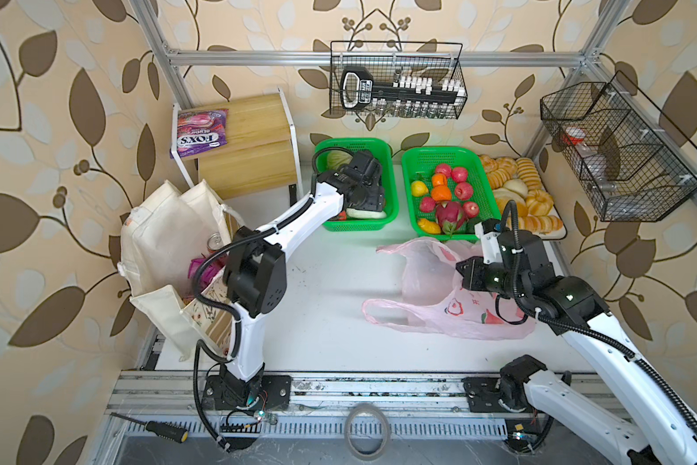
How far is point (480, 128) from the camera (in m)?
1.13
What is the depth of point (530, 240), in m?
0.54
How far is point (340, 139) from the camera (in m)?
1.16
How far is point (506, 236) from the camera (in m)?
0.58
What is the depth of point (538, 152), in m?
1.19
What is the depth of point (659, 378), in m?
0.42
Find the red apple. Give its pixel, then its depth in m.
(464, 191), 1.068 m
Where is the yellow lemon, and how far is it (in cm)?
(418, 188), 109.1 cm
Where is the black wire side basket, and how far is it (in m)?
(634, 165), 0.738 m
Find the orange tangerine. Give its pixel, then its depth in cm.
(441, 192), 106.2 cm
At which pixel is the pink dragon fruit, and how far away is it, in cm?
(450, 215), 96.7 cm
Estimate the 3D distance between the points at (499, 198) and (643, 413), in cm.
68.7
